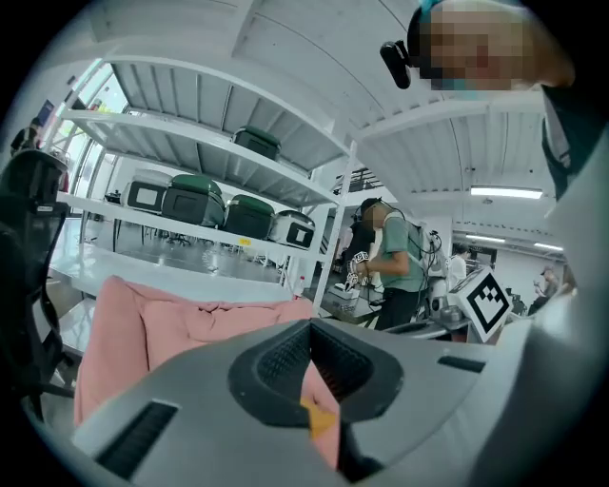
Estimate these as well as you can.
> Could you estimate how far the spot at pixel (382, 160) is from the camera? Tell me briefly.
About 2.0 m.
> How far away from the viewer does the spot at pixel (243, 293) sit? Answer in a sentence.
It's about 0.9 m away.
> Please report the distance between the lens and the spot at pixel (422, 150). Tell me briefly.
1.5 m, roughly.
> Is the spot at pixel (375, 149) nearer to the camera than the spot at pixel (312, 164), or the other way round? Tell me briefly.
The spot at pixel (312, 164), by the look of it.
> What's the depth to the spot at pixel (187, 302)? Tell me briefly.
Close to 0.3 m.
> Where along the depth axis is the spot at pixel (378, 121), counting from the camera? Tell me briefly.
Roughly 1.4 m from the viewpoint.
